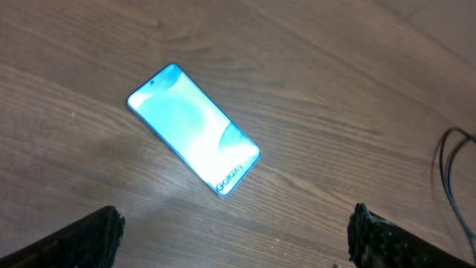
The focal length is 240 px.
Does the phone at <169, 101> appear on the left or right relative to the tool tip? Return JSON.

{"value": "left"}

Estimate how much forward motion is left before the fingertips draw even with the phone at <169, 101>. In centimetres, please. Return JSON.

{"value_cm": 19.4}

